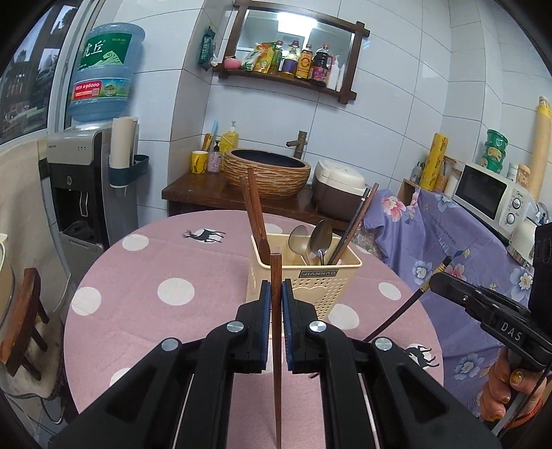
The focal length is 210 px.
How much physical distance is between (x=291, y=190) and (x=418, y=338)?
673 mm

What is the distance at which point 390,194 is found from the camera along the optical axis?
2.820 ft

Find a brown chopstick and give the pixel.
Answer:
[276, 345]

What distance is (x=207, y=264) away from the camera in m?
0.430

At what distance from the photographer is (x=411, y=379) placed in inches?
1.85

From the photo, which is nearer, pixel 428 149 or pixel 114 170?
pixel 114 170

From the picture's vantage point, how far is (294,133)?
106.7cm

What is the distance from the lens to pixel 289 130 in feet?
3.466

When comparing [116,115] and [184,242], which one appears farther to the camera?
[116,115]

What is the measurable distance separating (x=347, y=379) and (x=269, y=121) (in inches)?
46.10

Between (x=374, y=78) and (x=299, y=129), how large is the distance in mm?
578

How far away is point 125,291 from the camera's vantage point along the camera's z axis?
301mm

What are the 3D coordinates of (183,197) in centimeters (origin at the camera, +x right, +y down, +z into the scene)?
(-35.0, -12.9, 73.7)

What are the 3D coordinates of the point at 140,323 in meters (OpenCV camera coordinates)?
(-0.214, 0.145, 0.260)

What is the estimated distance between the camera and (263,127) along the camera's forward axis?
1.047 m

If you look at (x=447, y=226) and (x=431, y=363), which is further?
(x=447, y=226)

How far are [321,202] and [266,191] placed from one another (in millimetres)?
212

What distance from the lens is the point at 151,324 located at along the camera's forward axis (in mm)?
266
